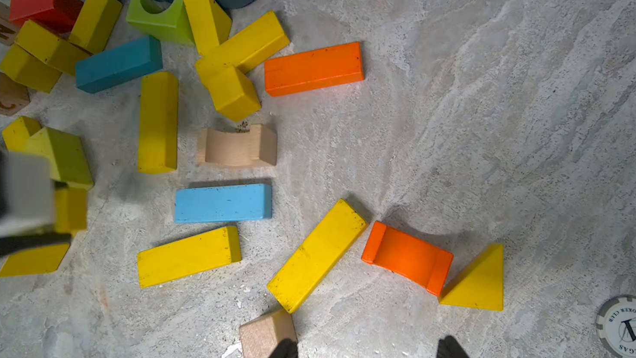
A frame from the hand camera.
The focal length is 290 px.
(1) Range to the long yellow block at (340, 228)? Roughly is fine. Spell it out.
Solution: twenty-four centimetres
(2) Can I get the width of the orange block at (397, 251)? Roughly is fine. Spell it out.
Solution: three centimetres
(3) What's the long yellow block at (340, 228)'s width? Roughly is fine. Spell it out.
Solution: three centimetres
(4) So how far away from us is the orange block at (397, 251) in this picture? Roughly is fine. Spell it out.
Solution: twenty-two centimetres
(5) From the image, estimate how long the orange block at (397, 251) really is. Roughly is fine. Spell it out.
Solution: six centimetres
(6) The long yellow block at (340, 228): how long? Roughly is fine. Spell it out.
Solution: nine centimetres
